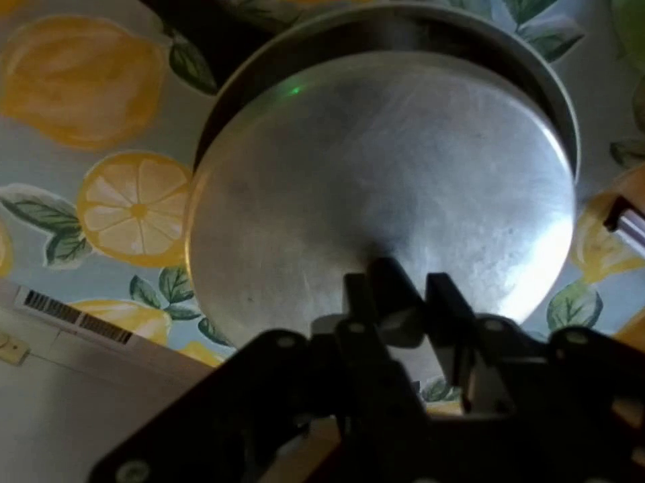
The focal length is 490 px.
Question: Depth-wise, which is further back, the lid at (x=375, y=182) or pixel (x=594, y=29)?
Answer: Pixel (x=594, y=29) is the more distant one.

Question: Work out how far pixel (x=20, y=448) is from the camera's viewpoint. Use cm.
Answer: Approximately 121.9 centimetres.

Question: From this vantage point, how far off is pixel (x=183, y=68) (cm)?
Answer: 23.1 centimetres, roughly.

